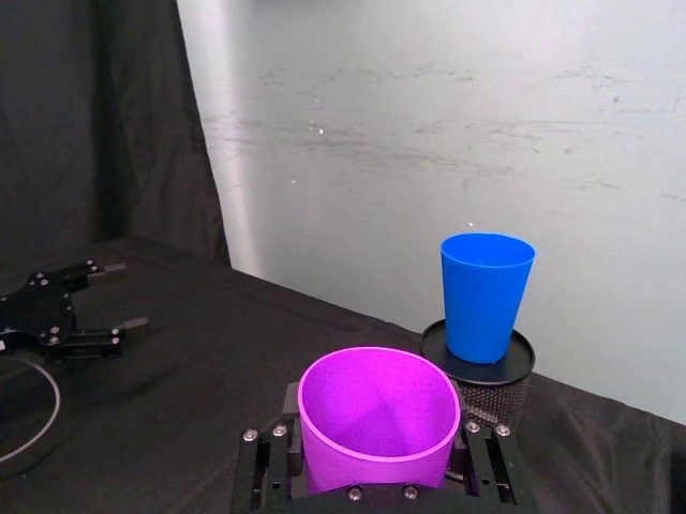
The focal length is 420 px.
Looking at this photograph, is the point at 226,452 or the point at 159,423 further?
the point at 159,423

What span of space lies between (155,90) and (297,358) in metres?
0.671

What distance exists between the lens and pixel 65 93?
0.732 m

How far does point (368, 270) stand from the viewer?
2.985ft

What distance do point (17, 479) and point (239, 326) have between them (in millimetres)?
253

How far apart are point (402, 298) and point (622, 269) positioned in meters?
0.396

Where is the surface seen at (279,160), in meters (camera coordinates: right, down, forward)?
(-0.141, -0.218, 0.943)

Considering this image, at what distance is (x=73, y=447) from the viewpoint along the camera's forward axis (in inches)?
14.30

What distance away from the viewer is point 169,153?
2.957 ft

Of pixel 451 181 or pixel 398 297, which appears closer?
pixel 451 181

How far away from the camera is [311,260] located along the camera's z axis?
100.0cm

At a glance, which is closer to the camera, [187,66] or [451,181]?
[451,181]

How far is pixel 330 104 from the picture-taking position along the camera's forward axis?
2.675 ft

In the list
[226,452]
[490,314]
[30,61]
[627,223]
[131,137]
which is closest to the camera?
[490,314]

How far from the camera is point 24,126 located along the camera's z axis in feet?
2.292

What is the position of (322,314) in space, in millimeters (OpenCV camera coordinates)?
(-26, 75, 554)

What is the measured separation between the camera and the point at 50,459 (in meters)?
0.352

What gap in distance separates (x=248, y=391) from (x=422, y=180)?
1.622ft

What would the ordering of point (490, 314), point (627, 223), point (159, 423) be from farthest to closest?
1. point (627, 223)
2. point (159, 423)
3. point (490, 314)

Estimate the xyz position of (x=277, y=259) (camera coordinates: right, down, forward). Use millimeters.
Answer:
(-165, 6, 1073)

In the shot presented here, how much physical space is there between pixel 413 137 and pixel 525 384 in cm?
53.3

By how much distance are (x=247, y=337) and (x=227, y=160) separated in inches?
25.75

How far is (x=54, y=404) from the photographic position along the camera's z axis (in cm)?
41.1
